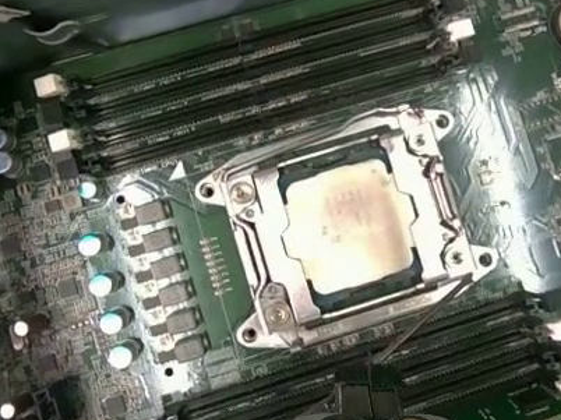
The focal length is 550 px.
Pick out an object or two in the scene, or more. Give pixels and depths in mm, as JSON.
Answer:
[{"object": "cpu", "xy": [348, 221], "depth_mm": 205}]

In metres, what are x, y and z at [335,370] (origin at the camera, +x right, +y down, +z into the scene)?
(0.021, 0.060, 0.210)

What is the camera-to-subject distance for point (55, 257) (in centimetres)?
21.6

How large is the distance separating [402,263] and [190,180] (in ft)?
0.283

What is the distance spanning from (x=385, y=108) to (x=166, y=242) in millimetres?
97

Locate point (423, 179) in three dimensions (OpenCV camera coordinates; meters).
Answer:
(0.055, -0.012, 0.206)

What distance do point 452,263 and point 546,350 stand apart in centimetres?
4.7

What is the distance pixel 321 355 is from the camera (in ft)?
0.694

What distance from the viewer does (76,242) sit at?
0.709 feet

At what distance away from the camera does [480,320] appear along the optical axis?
0.208 metres

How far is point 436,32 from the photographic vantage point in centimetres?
20.5

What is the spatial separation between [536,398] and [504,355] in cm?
2.0

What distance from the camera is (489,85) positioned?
0.212m

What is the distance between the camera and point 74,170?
19.9 centimetres

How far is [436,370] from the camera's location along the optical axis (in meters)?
0.209
